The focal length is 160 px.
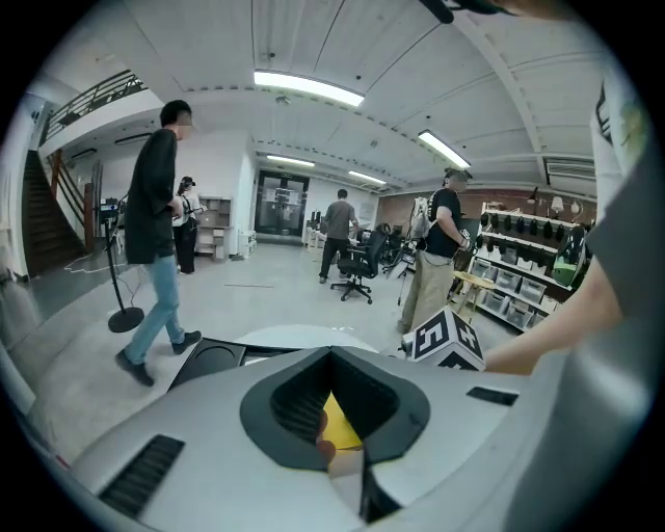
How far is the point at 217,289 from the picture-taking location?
1874 millimetres

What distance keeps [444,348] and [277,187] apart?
223.57 inches

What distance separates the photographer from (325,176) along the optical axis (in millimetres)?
4832

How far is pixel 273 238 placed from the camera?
515.0 centimetres

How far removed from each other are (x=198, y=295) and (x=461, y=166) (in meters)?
4.638

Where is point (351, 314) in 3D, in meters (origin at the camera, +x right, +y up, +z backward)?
(0.231, -0.634, -1.946)

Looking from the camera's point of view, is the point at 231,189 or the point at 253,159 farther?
the point at 253,159

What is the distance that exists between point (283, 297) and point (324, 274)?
957mm

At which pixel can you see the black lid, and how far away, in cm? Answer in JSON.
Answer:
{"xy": [213, 358], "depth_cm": 23.6}

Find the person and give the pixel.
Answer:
[157, 240]

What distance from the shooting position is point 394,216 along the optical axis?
4.782 m

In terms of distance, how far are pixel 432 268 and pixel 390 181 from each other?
4.382 metres

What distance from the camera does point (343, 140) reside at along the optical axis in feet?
9.689

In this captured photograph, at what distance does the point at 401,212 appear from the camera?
4615 millimetres

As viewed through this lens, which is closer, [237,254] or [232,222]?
[232,222]

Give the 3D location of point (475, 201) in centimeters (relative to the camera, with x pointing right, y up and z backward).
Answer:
(341.4, 154.1, -286.5)

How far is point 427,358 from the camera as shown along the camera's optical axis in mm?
140

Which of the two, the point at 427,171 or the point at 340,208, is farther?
the point at 427,171

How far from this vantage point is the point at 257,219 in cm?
486.7
